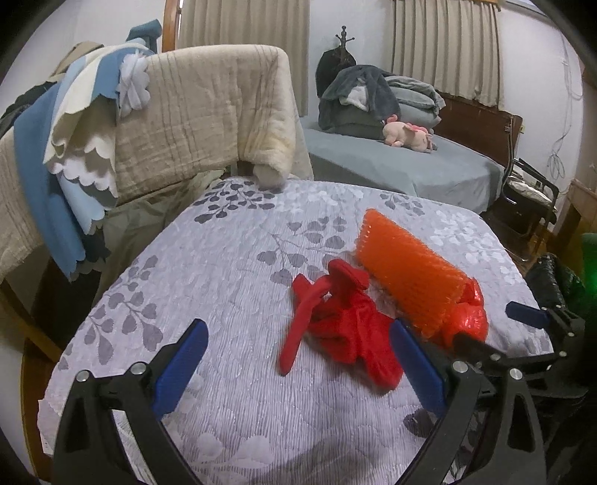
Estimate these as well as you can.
Looking at this photo, would you say the spot at pixel 475,126 is nearer to the camera than the spot at pixel 446,365?
no
Looking at this photo, would you say the spot at pixel 229,266 is nearer to the camera than the spot at pixel 346,285?
no
Looking at this photo, would you say the spot at pixel 126,349 is nearer to the camera than the spot at pixel 434,144?
yes
Based on this photo, what's the distance between the spot at pixel 346,285 and the spot at pixel 475,126 in millimetres?
Straight line: 2609 millimetres.
How far back from the lens is the spot at pixel 378,366 in millimetres?
Maybe 140 millimetres.
Quick check: how far is the spot at pixel 378,366 from the spot at pixel 126,349 in millimetres?
It's about 215 millimetres.
